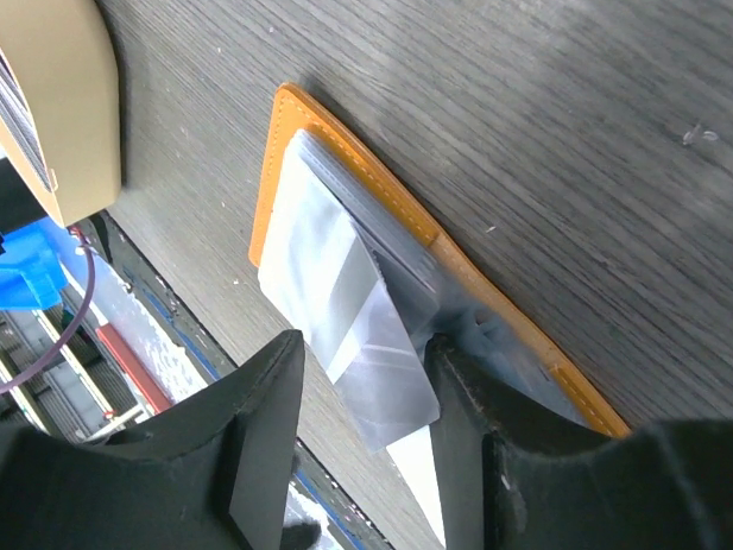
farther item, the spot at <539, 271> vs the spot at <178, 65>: the spot at <178, 65>
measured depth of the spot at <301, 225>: 14 centimeters
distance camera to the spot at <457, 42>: 10 centimeters
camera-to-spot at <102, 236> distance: 46 centimeters
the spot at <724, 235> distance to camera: 8 centimeters
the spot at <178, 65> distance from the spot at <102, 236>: 32 centimeters
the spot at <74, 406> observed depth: 369 centimeters
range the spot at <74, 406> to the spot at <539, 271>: 427 centimeters
